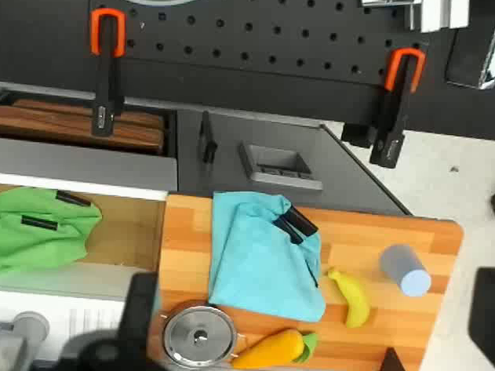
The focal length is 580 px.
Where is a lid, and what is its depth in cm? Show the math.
Pixel: (198, 336)
Edge pixels: (164, 345), (234, 327)
Span in pixels = √((234 - 164)² + (345 - 327)²) = 72 px
Physical span ≈ 10.0 cm
Depth = focal length × physical span / span in pixels = 580 × 10.0 / 72 = 80.6 cm
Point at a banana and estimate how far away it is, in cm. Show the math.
Pixel: (351, 289)
Edge pixels: (342, 272), (361, 325)
Span in pixels = √((361 - 342)² + (325 - 272)²) = 56 px
Physical span ≈ 7.8 cm
Depth = focal length × physical span / span in pixels = 580 × 7.8 / 56 = 80.8 cm
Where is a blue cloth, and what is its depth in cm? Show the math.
Pixel: (261, 281)
Edge pixels: (211, 253), (318, 259)
Span in pixels = √((318 - 211)² + (259 - 253)²) = 107 px
Physical span ≈ 13.8 cm
Depth = focal length × physical span / span in pixels = 580 × 13.8 / 107 = 74.8 cm
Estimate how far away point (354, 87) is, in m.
0.549
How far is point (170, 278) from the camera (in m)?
0.770
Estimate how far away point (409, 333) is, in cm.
82.3
